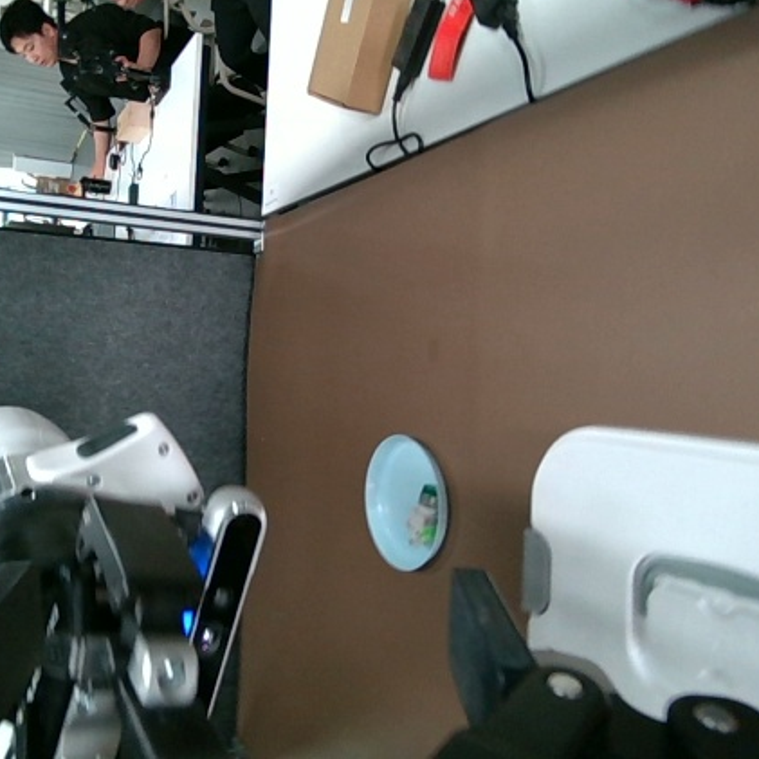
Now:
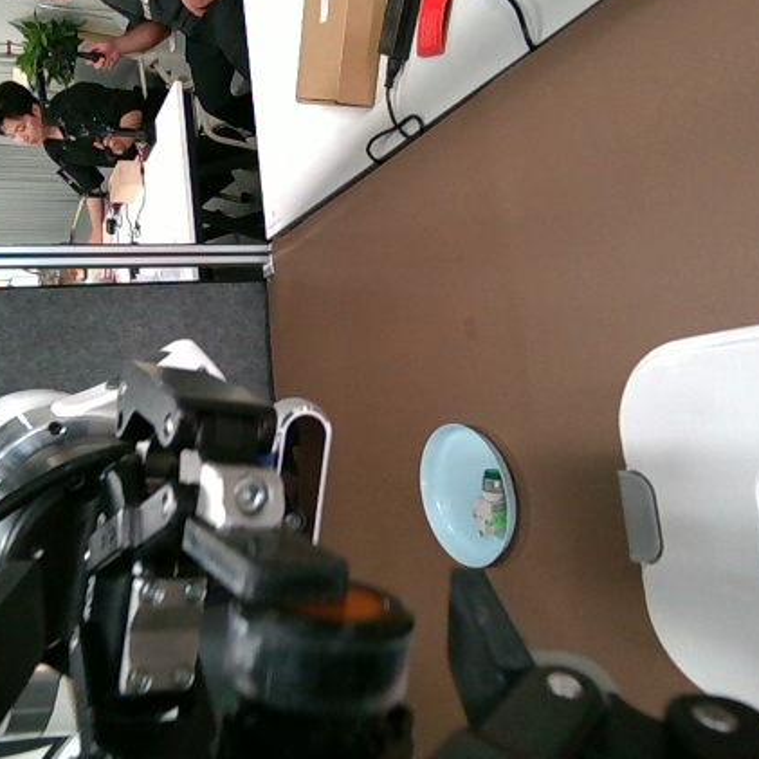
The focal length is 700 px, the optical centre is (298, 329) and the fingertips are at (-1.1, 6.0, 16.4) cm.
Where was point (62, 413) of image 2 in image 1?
[34, 477]
